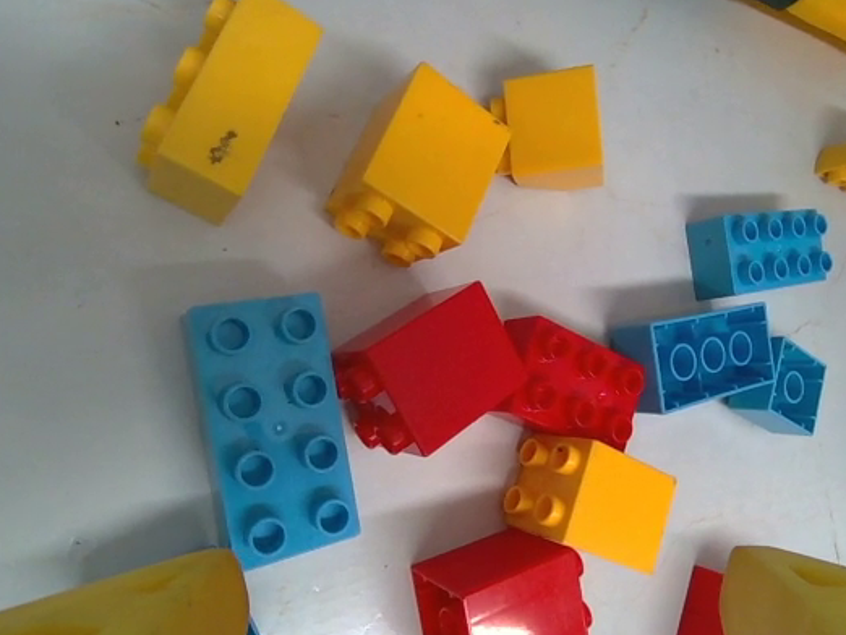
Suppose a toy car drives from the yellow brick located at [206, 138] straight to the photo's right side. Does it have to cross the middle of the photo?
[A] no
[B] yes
B
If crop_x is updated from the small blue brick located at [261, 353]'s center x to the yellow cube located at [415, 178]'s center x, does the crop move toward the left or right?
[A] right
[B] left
A
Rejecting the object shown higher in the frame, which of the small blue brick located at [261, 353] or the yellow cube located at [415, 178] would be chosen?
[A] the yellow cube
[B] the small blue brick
B
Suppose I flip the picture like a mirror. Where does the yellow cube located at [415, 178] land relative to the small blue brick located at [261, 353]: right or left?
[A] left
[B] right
A
